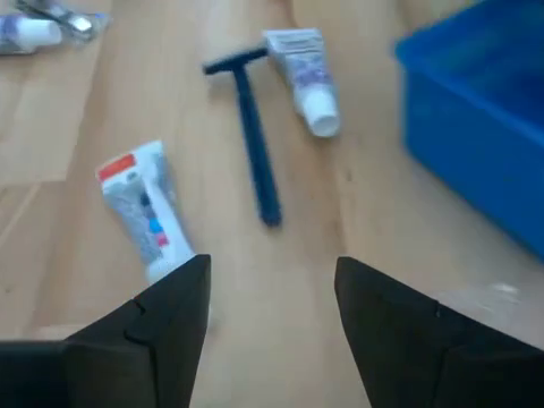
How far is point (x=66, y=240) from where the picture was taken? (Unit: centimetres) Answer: Point (x=66, y=240) sits about 17.1 cm away.
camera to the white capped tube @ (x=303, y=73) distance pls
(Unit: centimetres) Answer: Somewhere near 19.9 cm.
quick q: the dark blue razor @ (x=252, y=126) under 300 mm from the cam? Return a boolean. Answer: true
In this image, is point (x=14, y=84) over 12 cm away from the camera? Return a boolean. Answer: true
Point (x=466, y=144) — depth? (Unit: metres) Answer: Roughly 0.149 m from the viewpoint.
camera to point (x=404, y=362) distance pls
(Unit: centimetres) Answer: Roughly 7.1 cm.
